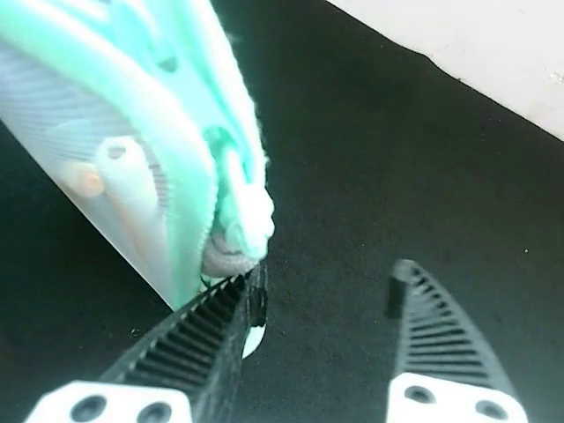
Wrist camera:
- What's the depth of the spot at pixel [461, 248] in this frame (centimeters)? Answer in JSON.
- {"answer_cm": 33.3}
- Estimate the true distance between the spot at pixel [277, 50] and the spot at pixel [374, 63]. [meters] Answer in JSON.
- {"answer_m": 0.099}
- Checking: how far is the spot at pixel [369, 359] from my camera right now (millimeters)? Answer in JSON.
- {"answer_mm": 271}
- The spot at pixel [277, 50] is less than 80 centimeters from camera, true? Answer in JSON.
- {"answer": true}
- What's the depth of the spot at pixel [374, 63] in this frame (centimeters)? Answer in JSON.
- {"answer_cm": 38.5}
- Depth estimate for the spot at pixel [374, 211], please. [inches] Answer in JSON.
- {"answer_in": 12.6}
